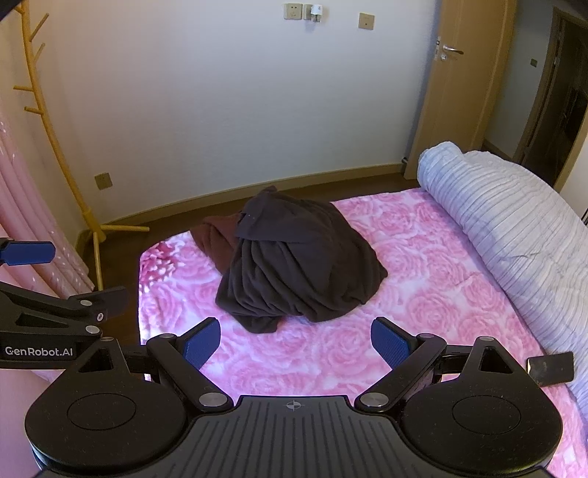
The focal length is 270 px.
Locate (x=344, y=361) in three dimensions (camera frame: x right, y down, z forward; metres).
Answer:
(0.102, 0.189, 0.462)

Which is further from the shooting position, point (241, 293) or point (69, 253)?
point (69, 253)

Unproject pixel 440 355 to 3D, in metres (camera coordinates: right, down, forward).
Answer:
(0.051, 0.034, 0.078)

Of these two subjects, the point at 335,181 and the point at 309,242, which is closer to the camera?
the point at 309,242

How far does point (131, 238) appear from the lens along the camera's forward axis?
1.44 metres

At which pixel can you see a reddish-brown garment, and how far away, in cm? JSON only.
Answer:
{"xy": [217, 239], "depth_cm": 61.4}

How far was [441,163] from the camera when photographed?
2.388 ft

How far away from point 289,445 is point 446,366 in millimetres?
66

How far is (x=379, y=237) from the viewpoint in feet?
2.33

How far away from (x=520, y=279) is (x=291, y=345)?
0.61m

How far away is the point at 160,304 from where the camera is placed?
50.6 cm

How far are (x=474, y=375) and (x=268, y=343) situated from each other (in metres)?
0.44

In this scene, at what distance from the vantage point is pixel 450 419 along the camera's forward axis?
48 millimetres

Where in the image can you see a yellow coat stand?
[62,157]

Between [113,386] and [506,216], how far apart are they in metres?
0.88

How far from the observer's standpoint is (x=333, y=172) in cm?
176.2

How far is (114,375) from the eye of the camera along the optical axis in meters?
0.06

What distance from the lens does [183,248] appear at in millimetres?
605

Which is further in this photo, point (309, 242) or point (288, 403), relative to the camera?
point (309, 242)
